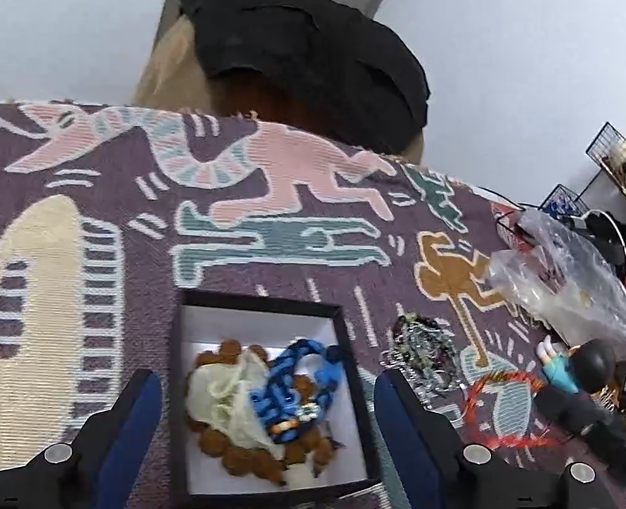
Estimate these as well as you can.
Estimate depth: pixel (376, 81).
roughly 0.634 metres
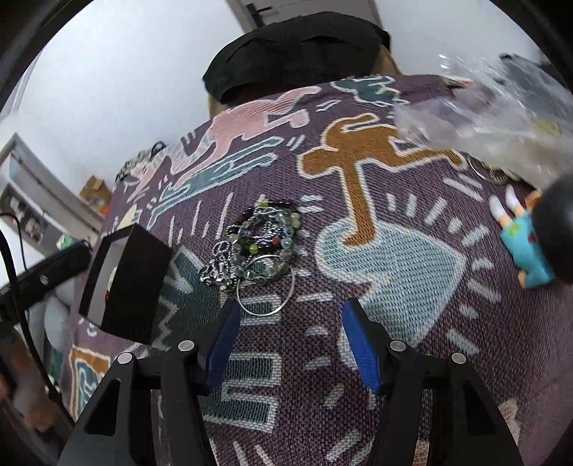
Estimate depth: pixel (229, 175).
roughly 0.261 metres
